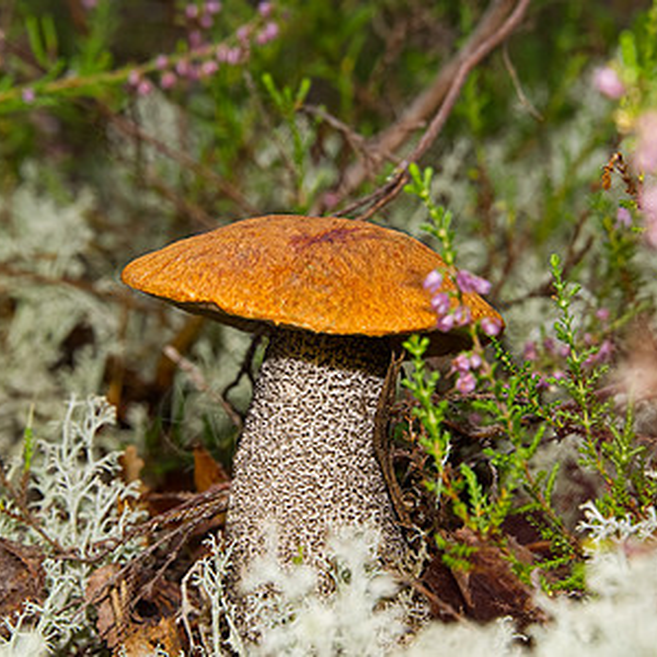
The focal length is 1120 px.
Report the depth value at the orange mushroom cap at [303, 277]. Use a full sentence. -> The range from the camera to the orange mushroom cap at [303, 277] is 26.5 cm.
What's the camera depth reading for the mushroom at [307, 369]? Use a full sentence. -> In camera coordinates, the mushroom at [307, 369] has a depth of 29.5 cm.
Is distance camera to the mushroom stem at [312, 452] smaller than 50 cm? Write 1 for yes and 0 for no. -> 1
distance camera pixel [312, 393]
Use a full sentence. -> The distance between the lens and pixel [312, 393] is 29.5 cm.
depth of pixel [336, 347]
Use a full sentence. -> Pixel [336, 347] sits 29.5 cm from the camera.
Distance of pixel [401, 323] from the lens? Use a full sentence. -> Measured from the camera, pixel [401, 323] is 26.0 cm away.
